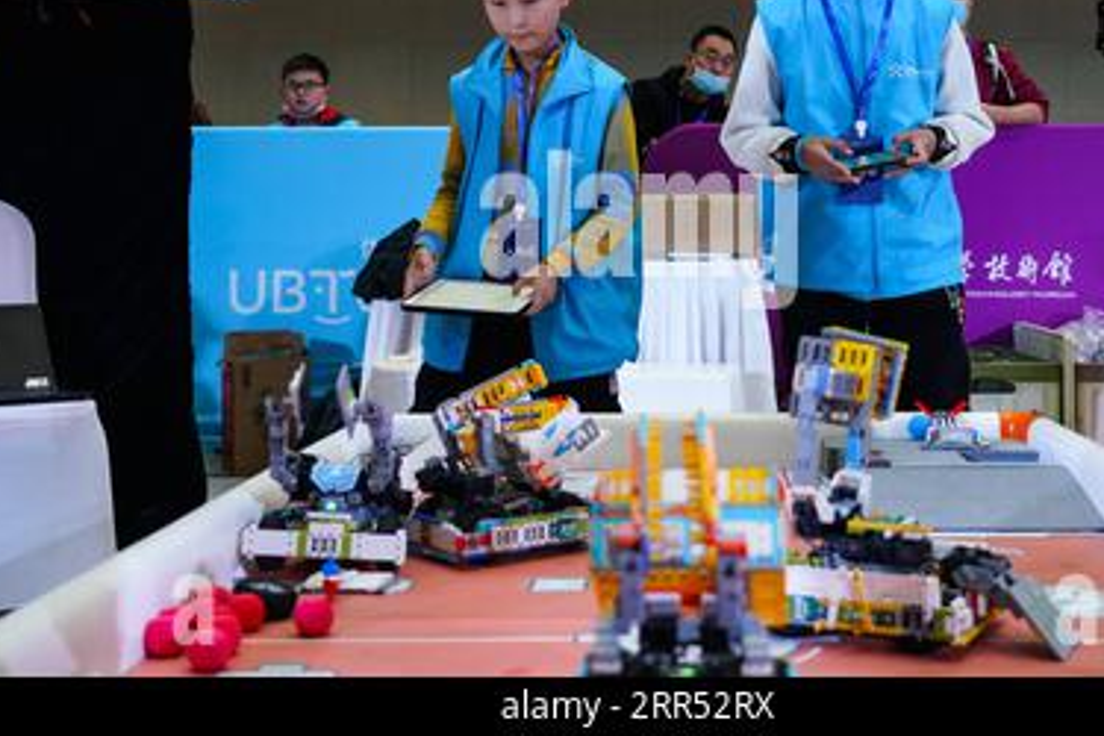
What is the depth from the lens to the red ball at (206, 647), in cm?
109.3
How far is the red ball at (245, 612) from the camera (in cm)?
120.6
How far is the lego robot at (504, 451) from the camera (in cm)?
151.2
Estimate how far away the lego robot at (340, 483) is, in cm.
146.1
